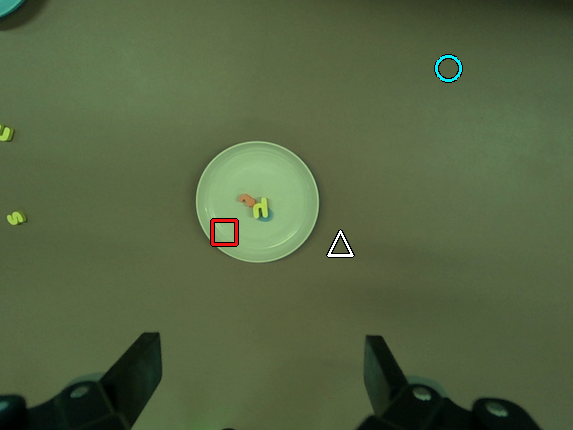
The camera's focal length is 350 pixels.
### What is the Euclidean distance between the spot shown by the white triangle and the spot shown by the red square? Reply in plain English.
Roughly 19.9cm in a straight line.

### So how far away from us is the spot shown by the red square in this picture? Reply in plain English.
58.4cm from the camera.

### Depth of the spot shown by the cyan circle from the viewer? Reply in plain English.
That's 54.5cm.

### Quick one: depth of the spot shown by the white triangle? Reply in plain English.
It's about 59.7cm away.

